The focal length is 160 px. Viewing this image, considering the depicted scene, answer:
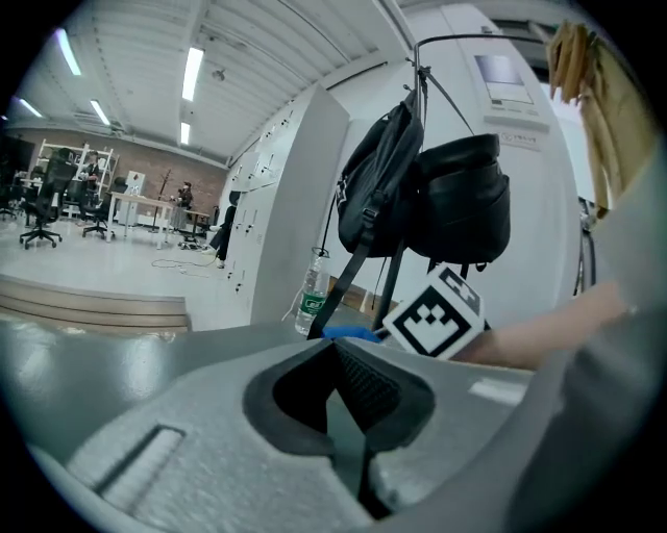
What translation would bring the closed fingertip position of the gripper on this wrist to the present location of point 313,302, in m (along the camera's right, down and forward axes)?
(-0.079, 0.081, 0.434)

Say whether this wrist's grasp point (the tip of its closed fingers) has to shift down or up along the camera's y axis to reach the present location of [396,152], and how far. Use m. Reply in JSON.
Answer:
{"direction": "up", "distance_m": 0.257}

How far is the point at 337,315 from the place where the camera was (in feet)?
2.69

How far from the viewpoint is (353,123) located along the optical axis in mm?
1117

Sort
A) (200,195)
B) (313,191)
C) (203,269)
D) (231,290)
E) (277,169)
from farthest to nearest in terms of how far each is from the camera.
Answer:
(200,195) > (203,269) > (231,290) > (313,191) > (277,169)

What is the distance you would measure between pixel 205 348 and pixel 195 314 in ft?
2.81

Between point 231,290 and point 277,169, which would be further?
point 231,290

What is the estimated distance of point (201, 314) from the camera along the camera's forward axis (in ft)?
3.00

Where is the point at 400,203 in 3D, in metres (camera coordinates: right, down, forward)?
(0.134, -0.122, 0.288)

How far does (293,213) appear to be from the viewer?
39.53 inches

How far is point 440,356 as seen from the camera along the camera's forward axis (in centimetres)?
10.0

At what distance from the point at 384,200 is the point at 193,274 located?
2.14 metres

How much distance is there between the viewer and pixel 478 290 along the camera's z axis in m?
0.58

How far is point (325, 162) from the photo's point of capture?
1078 millimetres

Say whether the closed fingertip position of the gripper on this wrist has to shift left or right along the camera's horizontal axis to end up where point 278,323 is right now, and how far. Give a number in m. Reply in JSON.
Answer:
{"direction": "left", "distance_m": 0.225}

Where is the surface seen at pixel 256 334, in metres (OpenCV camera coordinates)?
(-0.257, 0.237, 0.474)

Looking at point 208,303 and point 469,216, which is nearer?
point 469,216

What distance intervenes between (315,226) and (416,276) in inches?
30.66

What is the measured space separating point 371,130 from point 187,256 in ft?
9.91

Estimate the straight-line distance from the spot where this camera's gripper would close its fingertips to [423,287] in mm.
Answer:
79

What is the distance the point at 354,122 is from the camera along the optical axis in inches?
43.76

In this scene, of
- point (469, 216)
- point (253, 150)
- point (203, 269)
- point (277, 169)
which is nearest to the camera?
point (469, 216)

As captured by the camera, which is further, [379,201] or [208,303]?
[208,303]

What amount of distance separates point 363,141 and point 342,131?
1051mm

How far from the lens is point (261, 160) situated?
115.0cm

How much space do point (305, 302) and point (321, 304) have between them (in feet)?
0.19

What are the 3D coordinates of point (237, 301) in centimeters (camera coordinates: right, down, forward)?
(-78.4, 30.1, 115.0)
